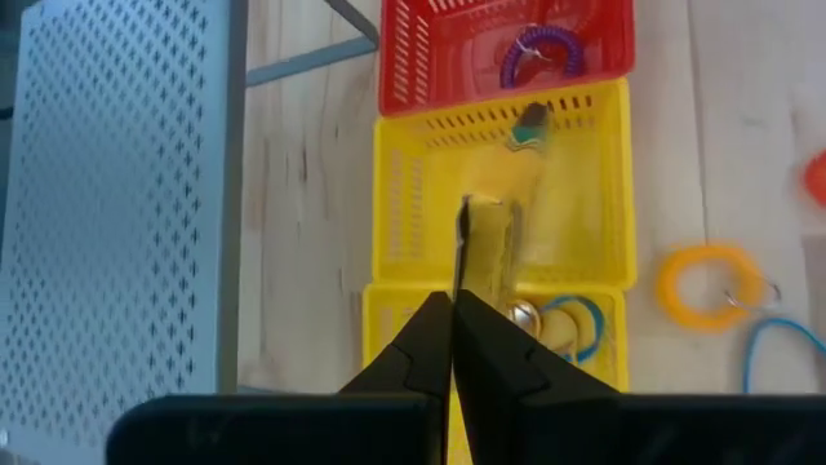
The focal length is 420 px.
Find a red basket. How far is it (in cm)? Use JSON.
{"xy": [448, 38], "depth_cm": 32.5}
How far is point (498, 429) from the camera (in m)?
0.067
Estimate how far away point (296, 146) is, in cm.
38.8
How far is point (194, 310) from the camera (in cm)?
20.5
